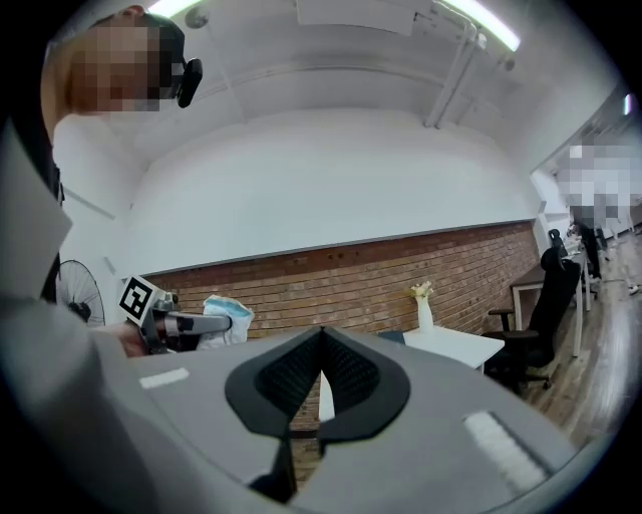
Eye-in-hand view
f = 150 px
I'd like to know the distance between the spot at pixel (202, 263) and the spot at pixel (371, 232). Give it in inches. 48.2 inches
I'd like to know the distance between the spot at pixel (258, 172) and the spot at pixel (444, 183). Give it in inches. 64.6 inches
I'd like to know the distance between the spot at pixel (310, 121) and the spot at pixel (210, 136). Give it in inches. 49.4 inches
Need the closer of the spot at pixel (258, 172) and the spot at pixel (202, 263) to the camera. the spot at pixel (202, 263)
What's the depth of the spot at pixel (444, 183) in this frame, in inches? 42.6 inches
How far does the spot at pixel (310, 121) lie from the point of view of this shot, in inches? 50.4 inches
distance from camera to the spot at pixel (210, 136), in inches? 51.4 inches
